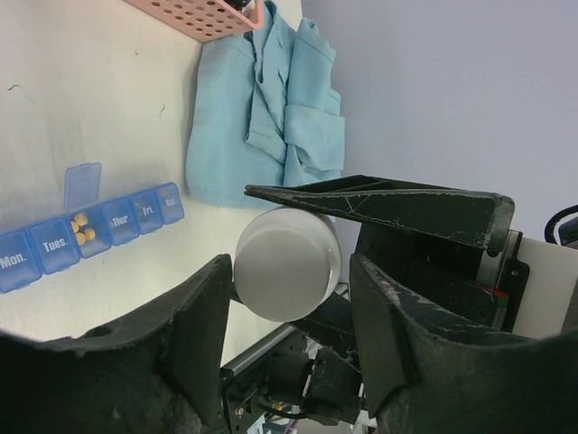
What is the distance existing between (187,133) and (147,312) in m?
0.350

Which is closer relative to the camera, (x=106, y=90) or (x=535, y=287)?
(x=535, y=287)

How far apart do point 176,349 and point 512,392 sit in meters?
0.066

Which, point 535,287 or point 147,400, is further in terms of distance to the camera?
point 535,287

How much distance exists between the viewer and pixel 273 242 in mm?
137

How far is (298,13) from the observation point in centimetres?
65.3

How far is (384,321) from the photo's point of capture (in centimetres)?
9.2

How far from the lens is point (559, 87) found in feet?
1.728

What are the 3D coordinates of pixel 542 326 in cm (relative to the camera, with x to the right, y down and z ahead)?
(9.5, 4.2, 13.3)

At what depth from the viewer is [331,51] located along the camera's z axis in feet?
1.758

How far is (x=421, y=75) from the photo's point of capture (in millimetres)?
625

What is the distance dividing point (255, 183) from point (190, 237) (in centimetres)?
14.0

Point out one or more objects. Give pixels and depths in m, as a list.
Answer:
- blue cloth (261,118): 0.497 m

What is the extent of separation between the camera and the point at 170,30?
39.2 cm

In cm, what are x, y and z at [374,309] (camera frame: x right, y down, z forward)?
(2.3, 2.7, 10.2)

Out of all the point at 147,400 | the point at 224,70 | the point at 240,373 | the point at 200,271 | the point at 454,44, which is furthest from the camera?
the point at 454,44

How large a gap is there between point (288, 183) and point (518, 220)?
38.1 centimetres

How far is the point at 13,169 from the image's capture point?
25.7 centimetres
